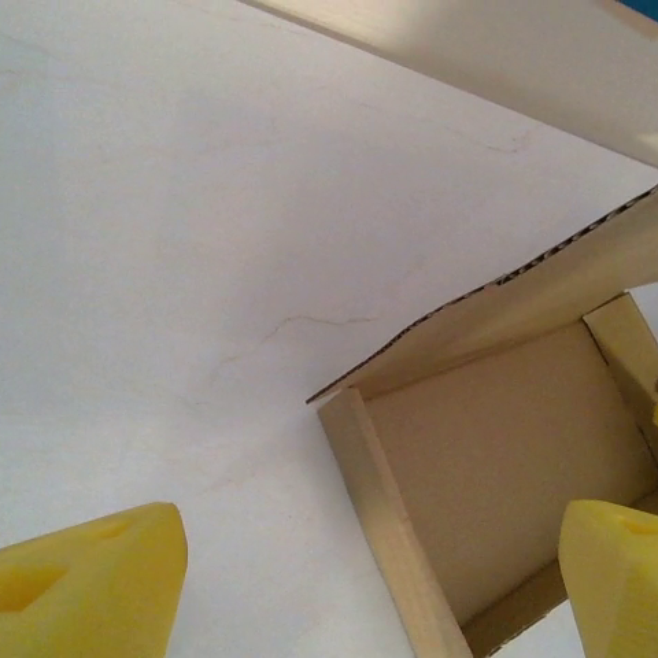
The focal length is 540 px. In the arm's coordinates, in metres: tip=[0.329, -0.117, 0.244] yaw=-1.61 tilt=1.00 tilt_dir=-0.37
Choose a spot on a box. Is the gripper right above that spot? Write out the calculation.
Box: pixel (505, 410)
Where the gripper would land: (180, 578)
Error right in the picture ≈ 0.223 m
Error up in the picture ≈ 0.118 m
Picture right, in the arm's axes = (cos(yaw), sin(yaw)) = (cos(-1.61), sin(-1.61)) = (-0.039, -0.999)
Picture up, in the arm's axes = (-sin(yaw), cos(yaw)) = (0.999, -0.039)
Move = error right · picture right + error up · picture up = 0.223 · (-0.039, -0.999) + 0.118 · (0.999, -0.039) = (0.109, -0.227) m
Goal = tip + move = (0.329, -0.117) + (0.109, -0.227) = (0.438, -0.344) m
Length of the move = √(0.109² + (-0.227)²) = 0.252 m
Lined up (within 0.02 m)? 0.252 ≥ 0.02, so no
